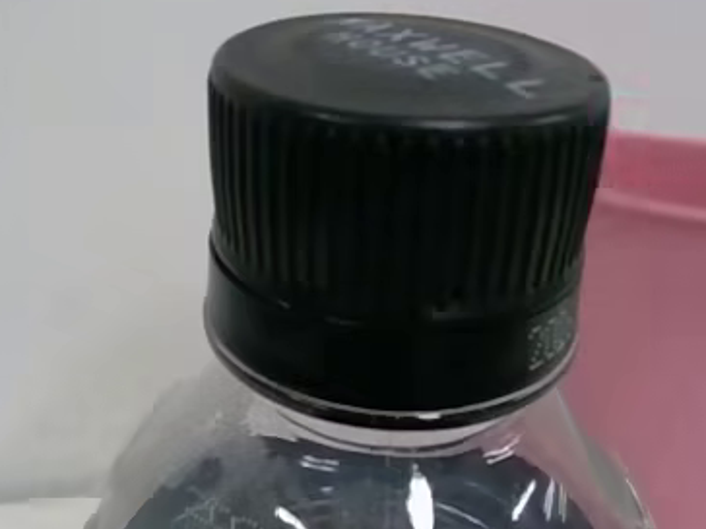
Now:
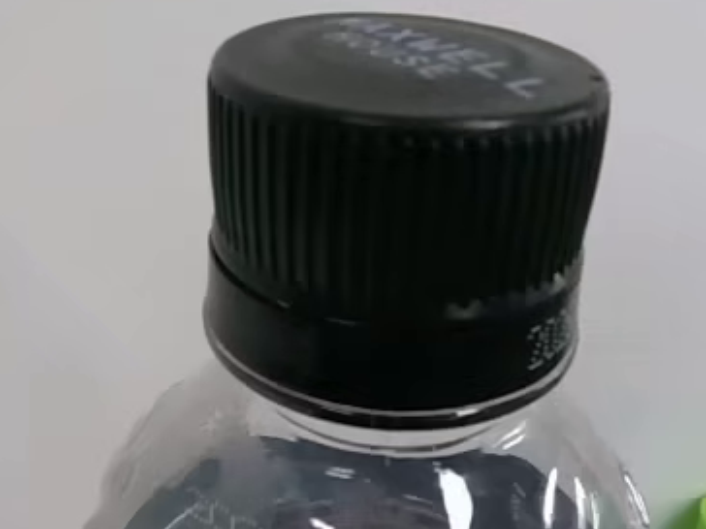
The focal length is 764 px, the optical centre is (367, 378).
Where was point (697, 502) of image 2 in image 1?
out of view
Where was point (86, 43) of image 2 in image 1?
out of view
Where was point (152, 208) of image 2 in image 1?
out of view
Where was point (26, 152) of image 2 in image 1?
out of view
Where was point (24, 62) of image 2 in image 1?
out of view
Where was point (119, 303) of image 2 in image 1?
out of view
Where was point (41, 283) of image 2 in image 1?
out of view
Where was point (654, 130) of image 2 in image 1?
out of view
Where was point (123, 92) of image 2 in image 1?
out of view
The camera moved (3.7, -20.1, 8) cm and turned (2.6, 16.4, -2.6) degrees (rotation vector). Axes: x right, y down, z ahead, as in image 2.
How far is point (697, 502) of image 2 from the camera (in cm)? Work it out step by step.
Match in image 1: out of view, so can't triangulate
Depth ≈ 55.5 cm
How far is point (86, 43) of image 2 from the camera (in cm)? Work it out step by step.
Match in image 1: out of view, so can't triangulate
Depth ≈ 24.3 cm
